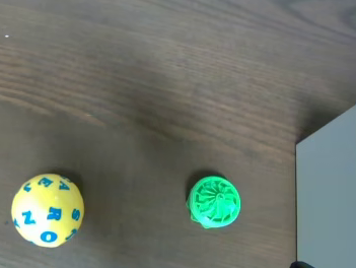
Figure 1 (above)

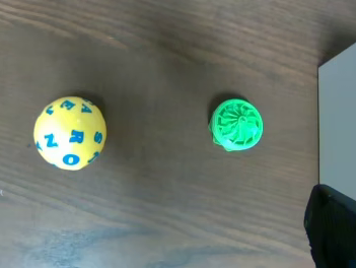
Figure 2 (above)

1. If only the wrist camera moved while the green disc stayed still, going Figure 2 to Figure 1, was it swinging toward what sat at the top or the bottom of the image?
the top
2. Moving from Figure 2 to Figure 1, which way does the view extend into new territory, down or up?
up
